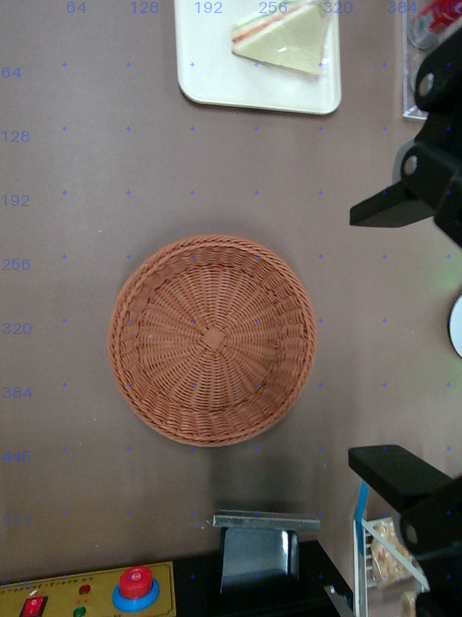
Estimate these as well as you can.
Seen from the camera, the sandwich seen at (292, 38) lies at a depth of 23.3 in.
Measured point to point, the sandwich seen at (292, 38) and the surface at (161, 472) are 27.7 in apart.
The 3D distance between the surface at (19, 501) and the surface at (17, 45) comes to 24.2 in.
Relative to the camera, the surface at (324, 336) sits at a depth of 24.3 in.
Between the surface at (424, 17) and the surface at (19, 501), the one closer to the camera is the surface at (19, 501).
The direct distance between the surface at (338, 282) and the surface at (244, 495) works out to 14.8 in.
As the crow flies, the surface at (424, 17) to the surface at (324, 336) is 22.1 in.
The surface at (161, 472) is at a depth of 21.8 in.
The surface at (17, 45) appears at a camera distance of 19.6 in.
